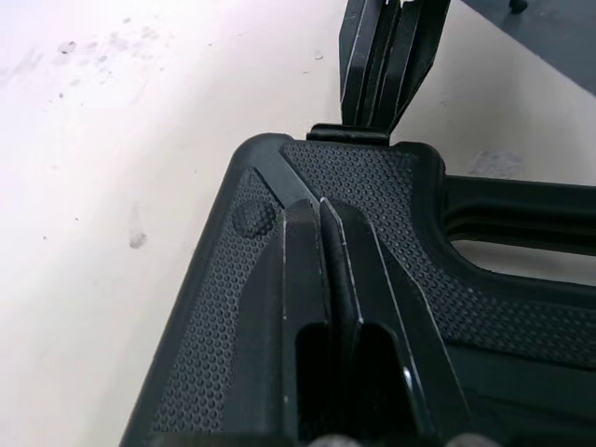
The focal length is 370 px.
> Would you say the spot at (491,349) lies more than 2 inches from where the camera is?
yes
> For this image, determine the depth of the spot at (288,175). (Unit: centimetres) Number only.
12
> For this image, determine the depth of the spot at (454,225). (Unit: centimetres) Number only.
12
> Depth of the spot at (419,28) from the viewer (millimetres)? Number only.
128
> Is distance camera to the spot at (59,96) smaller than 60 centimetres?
yes
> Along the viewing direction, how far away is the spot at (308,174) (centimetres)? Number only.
11
